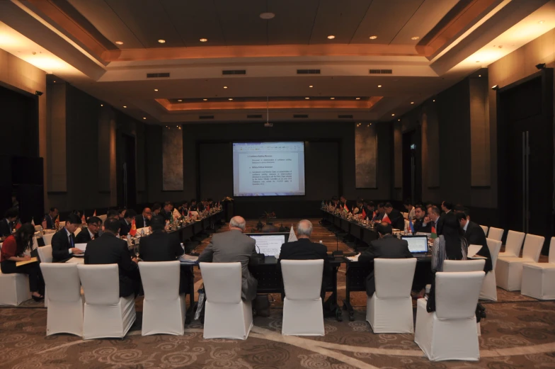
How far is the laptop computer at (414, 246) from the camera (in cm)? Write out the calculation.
Opposite edges: (400, 238), (427, 238)
True span: about 31.6 cm
Span in pixels = 427 - 400 = 27 px
Focal length: about 430 px
Distance from the camera = focal length * true span / span in pixels = 430 * 31.6 / 27 = 503.3 cm
